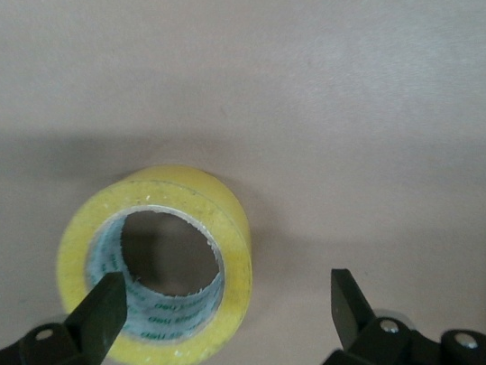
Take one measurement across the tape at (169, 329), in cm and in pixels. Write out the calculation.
Actual size ≈ 10.3 cm
Edge pixels: (57, 265), (251, 265)
Size in pixels = 251 - 57 = 194 px
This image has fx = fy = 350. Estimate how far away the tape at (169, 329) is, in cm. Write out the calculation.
Depth = focal length × actual size / size in pixels = 350 × 10.3 / 194 = 18.6 cm
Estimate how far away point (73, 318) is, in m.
0.114
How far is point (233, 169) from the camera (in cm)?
23.0
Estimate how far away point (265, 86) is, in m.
0.224
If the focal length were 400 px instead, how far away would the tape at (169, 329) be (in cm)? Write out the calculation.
Depth = focal length × actual size / size in pixels = 400 × 10.3 / 194 = 21.2 cm
